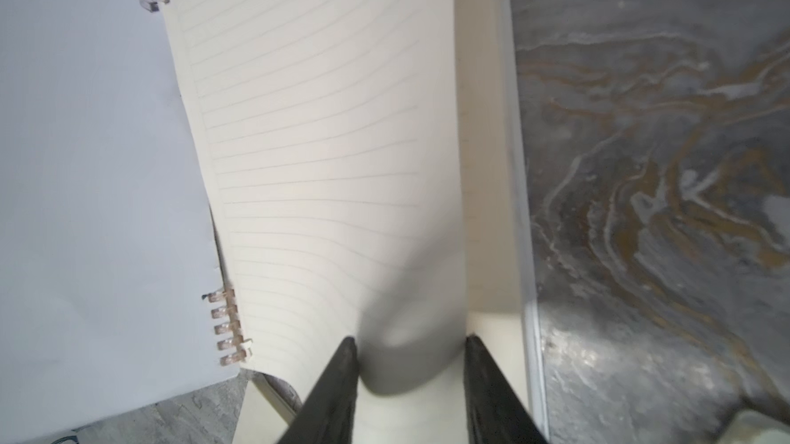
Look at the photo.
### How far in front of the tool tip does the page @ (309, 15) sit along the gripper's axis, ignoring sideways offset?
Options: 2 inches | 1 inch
2 inches

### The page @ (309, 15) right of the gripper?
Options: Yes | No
No

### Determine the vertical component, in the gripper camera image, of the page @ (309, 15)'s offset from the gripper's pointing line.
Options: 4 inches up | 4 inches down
4 inches up

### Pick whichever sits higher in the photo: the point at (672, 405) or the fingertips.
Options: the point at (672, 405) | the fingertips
the fingertips

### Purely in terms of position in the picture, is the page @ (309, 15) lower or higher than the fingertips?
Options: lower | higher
higher

